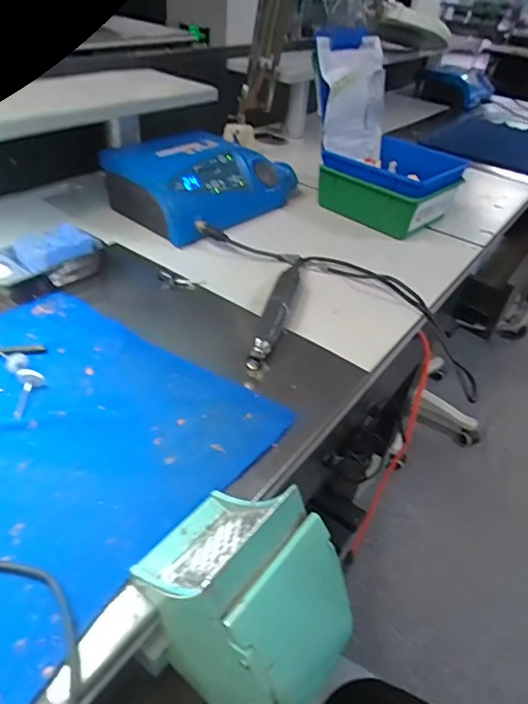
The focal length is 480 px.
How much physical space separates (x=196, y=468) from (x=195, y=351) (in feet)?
0.529

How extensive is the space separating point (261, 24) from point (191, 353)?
2.204ft

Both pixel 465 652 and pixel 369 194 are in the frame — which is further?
pixel 465 652

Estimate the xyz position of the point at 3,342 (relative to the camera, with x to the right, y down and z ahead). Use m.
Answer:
(-0.237, -0.009, 0.434)

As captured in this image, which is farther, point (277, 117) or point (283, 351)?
point (277, 117)

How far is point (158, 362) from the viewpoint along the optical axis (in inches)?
17.02

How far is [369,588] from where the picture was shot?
43.95 inches

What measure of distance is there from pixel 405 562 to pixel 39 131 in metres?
1.202

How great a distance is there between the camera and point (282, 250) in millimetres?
751

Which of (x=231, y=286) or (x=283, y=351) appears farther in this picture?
(x=231, y=286)

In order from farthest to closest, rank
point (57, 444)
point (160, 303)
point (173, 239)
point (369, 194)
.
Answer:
point (369, 194), point (173, 239), point (160, 303), point (57, 444)

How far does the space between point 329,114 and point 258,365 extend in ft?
1.471

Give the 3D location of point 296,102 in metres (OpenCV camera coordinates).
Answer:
(0.068, -0.526, 1.005)

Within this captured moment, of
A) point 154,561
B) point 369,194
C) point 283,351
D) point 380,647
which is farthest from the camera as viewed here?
point 380,647

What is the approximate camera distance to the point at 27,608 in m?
0.266

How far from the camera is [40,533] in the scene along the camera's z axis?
0.299 m

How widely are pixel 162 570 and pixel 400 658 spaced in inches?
38.30

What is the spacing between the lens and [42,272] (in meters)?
0.487

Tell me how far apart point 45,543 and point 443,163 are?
736 mm

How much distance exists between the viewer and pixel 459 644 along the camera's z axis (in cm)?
106.6

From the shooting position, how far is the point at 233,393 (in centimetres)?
40.9

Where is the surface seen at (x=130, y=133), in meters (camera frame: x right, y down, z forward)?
(-0.193, -0.317, 0.691)

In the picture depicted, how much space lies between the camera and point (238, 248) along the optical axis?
0.598 meters
